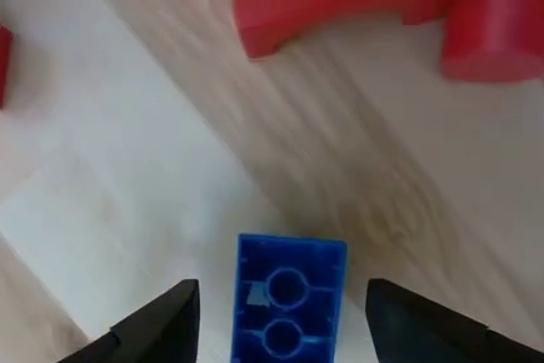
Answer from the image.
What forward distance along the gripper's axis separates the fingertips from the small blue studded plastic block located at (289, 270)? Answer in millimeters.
13 millimeters.

